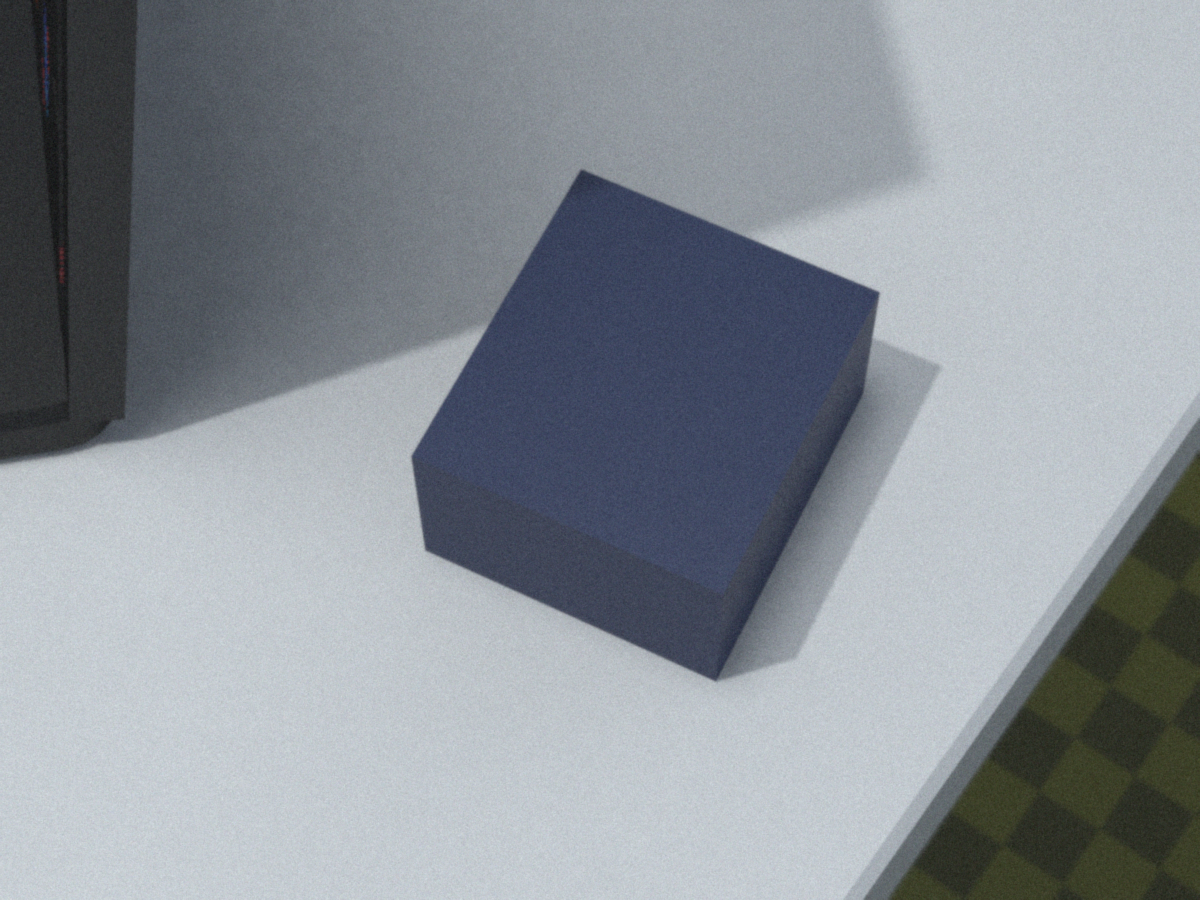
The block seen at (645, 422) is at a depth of 36.9 centimetres.
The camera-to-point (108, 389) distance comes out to 38.6 centimetres.
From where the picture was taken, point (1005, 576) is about 39.1 centimetres away.
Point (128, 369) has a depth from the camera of 40.8 centimetres.
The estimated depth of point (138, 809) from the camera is 37.5 centimetres.
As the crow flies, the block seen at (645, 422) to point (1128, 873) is 91.1 centimetres.
